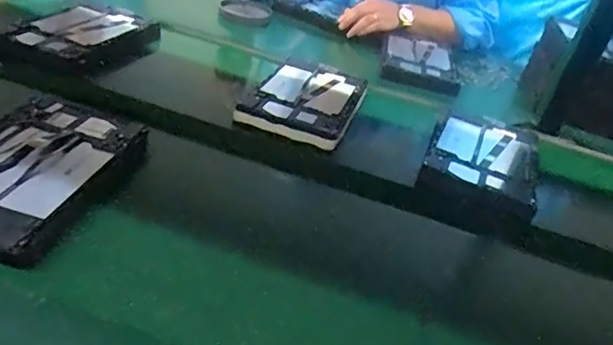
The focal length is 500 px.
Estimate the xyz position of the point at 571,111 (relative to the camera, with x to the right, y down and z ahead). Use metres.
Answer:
(0.454, -0.104, 0.860)

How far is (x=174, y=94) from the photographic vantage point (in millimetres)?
1013

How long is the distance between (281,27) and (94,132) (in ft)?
2.08

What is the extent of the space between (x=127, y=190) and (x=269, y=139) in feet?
0.70

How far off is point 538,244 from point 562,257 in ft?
0.10

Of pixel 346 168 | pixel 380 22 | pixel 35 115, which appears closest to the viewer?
pixel 35 115

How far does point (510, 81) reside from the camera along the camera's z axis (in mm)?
1085

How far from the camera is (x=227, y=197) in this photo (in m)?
0.64

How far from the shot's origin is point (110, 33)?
880 mm

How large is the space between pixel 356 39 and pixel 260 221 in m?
0.59

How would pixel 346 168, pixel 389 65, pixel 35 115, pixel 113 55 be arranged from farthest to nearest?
pixel 389 65 → pixel 113 55 → pixel 346 168 → pixel 35 115

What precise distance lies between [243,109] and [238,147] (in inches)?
2.96

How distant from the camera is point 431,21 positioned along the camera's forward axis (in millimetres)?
1196

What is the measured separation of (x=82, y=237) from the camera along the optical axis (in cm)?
50.9

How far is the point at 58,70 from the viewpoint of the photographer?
80.2 cm

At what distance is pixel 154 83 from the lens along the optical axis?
3.167 ft

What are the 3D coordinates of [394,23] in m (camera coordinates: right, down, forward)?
(0.192, -0.324, 1.094)

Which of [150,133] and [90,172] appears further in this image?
[150,133]

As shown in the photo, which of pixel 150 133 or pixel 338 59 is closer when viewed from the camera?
pixel 150 133

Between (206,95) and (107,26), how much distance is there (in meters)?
0.25

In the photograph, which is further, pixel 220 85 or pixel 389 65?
pixel 220 85

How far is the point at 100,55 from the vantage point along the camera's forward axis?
83.7 cm

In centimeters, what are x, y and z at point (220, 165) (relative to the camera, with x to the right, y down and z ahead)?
(-10.9, -0.9, 63.7)
